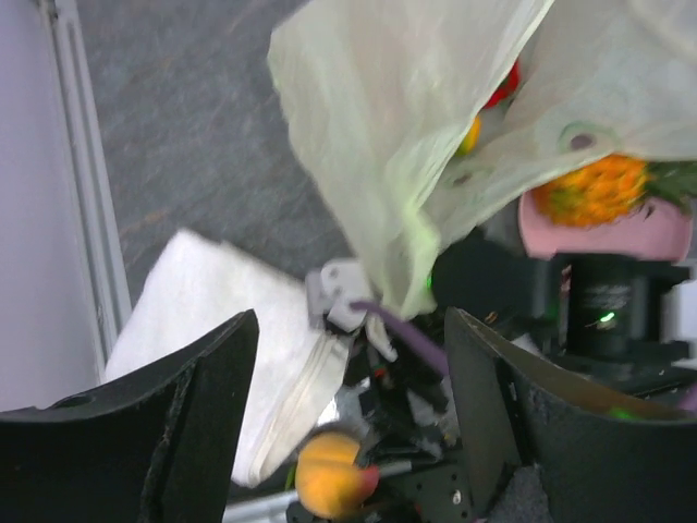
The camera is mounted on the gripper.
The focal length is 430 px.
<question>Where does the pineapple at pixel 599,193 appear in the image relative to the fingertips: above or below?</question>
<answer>In the image, the pineapple at pixel 599,193 is above the fingertips.</answer>
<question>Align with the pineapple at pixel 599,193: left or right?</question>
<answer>Should be right.</answer>
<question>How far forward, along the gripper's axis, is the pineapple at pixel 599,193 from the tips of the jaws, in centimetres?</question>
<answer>Looks like 24.5 centimetres.</answer>
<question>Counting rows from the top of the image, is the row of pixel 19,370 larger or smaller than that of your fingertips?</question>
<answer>The row number is larger for pixel 19,370.</answer>
